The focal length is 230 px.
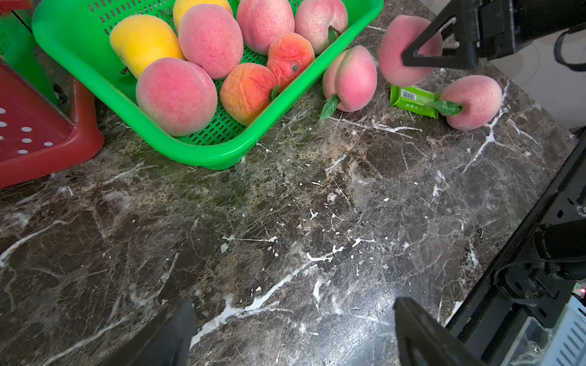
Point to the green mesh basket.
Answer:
[195,153]

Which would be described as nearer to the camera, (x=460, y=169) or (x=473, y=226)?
(x=473, y=226)

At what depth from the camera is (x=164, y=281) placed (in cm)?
24.2

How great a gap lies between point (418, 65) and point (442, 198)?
178mm

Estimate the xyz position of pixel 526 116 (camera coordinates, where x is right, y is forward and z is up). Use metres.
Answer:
(0.433, 0.421, 0.115)

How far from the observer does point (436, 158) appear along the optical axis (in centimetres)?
35.4

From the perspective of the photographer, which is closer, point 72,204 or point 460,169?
point 72,204

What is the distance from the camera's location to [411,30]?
271mm

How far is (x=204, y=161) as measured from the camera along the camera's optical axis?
193 mm

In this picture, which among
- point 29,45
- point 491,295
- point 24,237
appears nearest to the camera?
point 29,45

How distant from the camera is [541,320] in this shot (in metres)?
0.278

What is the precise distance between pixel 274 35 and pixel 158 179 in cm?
23.7

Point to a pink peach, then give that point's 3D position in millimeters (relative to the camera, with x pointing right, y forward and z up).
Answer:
[392, 52], at (125, 284, 153)

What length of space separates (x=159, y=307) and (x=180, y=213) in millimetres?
92

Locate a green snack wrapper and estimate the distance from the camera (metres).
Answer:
[414, 101], 0.366 metres

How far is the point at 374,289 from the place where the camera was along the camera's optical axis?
27.1cm

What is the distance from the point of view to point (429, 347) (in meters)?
0.073

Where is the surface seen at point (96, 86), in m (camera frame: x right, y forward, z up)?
(-0.173, 0.198, 0.080)

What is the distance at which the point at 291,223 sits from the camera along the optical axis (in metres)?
0.284

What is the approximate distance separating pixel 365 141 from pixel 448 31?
0.524ft
